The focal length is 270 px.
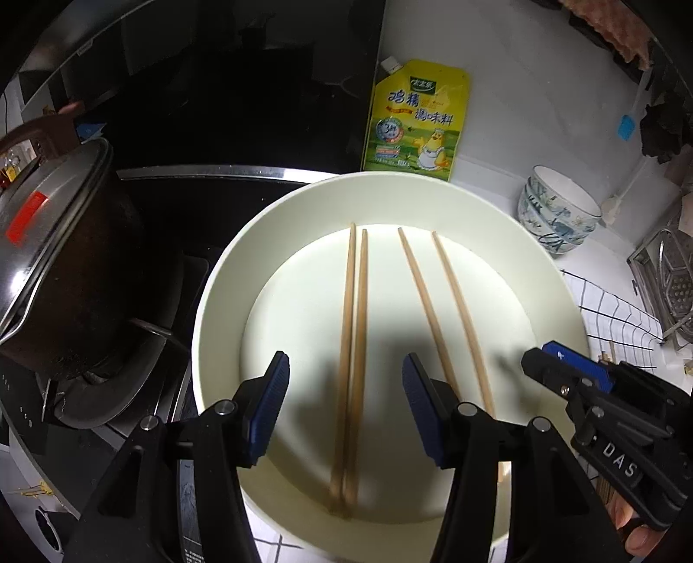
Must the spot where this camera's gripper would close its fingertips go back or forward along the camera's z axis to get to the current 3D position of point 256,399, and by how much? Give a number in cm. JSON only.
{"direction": "back", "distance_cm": 5.0}

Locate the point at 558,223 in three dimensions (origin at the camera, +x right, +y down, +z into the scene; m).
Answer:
(0.260, -0.083, 0.240)

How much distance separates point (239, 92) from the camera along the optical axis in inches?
8.96

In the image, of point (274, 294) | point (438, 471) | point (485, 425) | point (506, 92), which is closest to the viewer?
point (485, 425)

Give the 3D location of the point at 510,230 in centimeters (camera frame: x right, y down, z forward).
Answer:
(15.4, -5.7, 21.1)

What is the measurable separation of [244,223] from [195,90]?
0.199m

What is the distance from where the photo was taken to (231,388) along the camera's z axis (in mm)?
155

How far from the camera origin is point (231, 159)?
0.313 meters

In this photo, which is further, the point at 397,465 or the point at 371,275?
the point at 371,275

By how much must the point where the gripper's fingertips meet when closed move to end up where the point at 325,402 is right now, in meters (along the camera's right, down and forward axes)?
(-0.014, 0.042, 0.040)

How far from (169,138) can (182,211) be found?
0.445ft

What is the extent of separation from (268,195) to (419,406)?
0.976ft

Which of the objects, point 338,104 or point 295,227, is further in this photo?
point 338,104

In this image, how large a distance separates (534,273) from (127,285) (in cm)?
34.3

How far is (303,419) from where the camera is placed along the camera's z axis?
0.163 meters

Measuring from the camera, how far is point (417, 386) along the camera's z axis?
0.096 m

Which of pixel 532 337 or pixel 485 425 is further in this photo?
pixel 532 337

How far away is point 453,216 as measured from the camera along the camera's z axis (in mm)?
238

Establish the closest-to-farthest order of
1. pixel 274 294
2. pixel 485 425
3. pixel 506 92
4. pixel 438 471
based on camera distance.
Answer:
pixel 485 425 < pixel 438 471 < pixel 274 294 < pixel 506 92

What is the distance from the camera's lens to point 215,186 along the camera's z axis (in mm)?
311

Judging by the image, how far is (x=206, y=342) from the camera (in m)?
0.134

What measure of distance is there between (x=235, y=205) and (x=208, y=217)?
36mm

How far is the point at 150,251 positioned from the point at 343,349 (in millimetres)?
188

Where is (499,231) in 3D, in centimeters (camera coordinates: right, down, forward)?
(14.7, -5.7, 22.0)

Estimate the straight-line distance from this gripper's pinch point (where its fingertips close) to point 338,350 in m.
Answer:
0.061

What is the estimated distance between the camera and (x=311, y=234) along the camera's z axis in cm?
23.0

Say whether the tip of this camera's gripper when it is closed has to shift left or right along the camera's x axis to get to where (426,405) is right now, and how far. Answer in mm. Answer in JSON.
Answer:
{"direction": "right", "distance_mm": 28}
